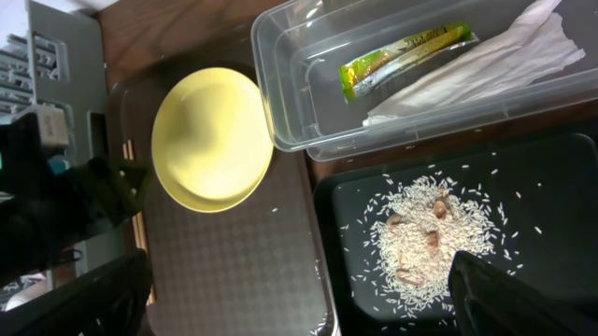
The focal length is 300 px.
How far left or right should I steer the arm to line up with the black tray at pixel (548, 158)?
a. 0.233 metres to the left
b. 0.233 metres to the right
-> b
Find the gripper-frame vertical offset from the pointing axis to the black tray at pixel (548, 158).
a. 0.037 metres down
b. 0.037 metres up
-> a
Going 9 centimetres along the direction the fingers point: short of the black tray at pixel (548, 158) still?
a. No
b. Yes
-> b
